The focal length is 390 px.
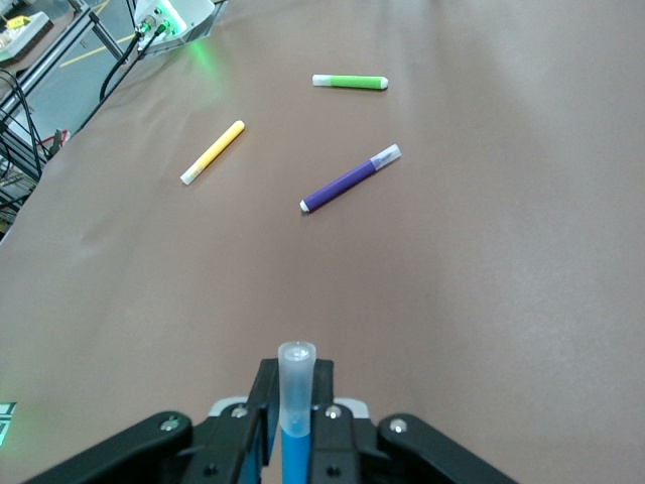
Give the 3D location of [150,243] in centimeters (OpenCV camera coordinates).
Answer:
(-23.9, 0.0, 53.4)

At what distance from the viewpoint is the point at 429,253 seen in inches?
14.52

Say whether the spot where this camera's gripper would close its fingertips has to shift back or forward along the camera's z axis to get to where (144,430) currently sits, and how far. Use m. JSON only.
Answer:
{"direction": "back", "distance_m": 0.055}

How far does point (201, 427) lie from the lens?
12.2 centimetres

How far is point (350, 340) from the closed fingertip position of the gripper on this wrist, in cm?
18.9

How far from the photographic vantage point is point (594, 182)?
35.0 cm

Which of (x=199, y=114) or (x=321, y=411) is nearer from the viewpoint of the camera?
(x=321, y=411)

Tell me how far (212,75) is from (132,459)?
2.634 ft

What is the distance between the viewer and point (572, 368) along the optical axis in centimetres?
27.4

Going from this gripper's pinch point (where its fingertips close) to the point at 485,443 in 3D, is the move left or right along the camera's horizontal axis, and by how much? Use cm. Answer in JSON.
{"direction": "right", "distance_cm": 12.2}

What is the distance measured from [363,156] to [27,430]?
19.16 inches

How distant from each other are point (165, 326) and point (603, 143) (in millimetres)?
488

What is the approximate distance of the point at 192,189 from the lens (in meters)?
0.571

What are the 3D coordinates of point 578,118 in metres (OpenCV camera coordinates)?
(0.260, -0.128, 0.395)

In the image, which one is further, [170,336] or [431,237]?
[170,336]

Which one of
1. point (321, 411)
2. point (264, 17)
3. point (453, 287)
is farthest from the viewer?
point (264, 17)

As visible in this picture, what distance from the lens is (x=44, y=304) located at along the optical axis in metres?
0.541

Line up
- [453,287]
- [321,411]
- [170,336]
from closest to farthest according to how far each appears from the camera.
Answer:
[321,411] → [453,287] → [170,336]

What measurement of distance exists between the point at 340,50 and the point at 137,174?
0.398m

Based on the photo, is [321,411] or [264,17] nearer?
[321,411]

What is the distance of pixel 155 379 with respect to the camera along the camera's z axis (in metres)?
0.399

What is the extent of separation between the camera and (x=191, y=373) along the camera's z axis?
1.272 ft

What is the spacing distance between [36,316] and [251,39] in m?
0.643

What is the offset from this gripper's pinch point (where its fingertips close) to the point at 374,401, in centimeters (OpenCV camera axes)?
(5.0, 6.6, 14.6)

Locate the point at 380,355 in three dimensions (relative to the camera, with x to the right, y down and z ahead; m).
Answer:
(0.047, 0.095, 0.330)

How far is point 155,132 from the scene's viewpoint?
0.721 metres

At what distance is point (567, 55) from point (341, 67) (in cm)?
31.4
